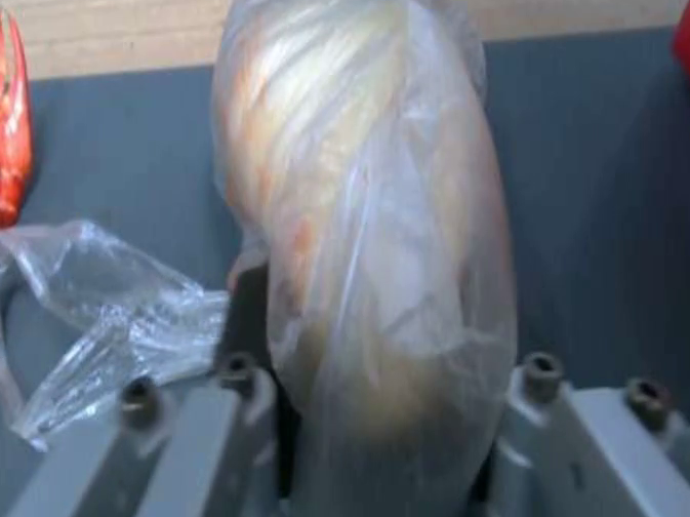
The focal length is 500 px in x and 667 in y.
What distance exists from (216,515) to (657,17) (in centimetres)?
20.9

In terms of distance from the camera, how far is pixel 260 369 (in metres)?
0.09

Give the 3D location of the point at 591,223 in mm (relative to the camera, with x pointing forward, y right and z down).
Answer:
(143, 69, -8)

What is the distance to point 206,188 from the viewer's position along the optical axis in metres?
0.16

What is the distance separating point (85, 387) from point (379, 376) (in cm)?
8.8

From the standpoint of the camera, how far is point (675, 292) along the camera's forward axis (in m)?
0.13

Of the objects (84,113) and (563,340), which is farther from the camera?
(84,113)

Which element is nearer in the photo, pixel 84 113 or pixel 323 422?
pixel 323 422

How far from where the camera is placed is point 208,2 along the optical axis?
22.4 cm

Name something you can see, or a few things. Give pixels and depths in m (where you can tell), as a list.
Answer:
- loose clear wrapper [94, 309]
- beige bowl [362, 216]: 0.084 m

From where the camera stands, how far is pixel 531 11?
0.20 m

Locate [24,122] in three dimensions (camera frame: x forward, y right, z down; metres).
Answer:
(0.161, -0.108, -0.034)

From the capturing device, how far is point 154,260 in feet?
0.48

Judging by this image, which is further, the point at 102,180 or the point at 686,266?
the point at 102,180

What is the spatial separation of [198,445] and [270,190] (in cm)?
4.1

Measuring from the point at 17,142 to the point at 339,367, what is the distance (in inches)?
5.49

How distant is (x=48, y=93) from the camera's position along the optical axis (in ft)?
0.63

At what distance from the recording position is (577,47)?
184 millimetres
